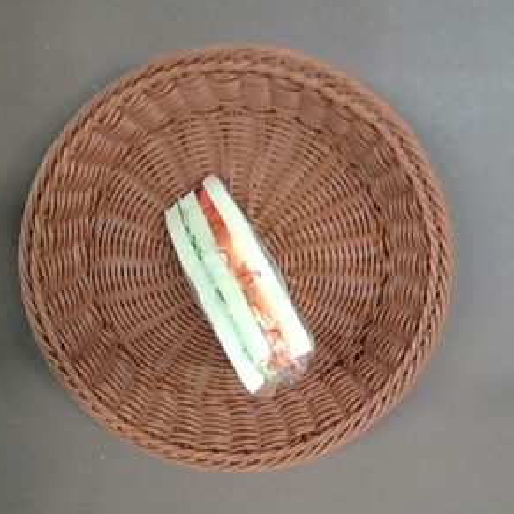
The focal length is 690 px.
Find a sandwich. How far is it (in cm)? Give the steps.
Pixel: (237, 287)
Endpoints: (199, 305), (274, 266)
Size in pixels = √((274 − 199)² + (305 − 266)²) = 85 px
Real size ≈ 5.4 cm
Depth = focal length × real size ÷ size in pixels = 690 × 5.4 ÷ 85 = 43.8 cm
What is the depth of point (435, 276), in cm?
45.9
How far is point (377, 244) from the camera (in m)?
0.502
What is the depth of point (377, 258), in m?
0.504
